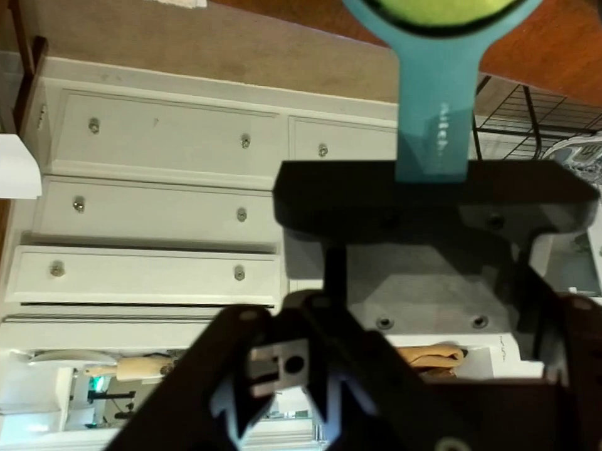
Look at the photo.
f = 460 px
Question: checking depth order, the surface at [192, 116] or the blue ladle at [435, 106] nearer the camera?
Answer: blue ladle at [435, 106]

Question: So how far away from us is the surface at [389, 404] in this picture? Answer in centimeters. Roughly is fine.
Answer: 8

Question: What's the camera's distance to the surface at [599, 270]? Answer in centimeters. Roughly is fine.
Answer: 152

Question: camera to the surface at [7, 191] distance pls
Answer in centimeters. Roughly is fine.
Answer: 115

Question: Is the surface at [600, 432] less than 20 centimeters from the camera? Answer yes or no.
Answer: yes

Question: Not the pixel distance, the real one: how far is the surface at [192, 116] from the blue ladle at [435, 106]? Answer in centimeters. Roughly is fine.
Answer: 138

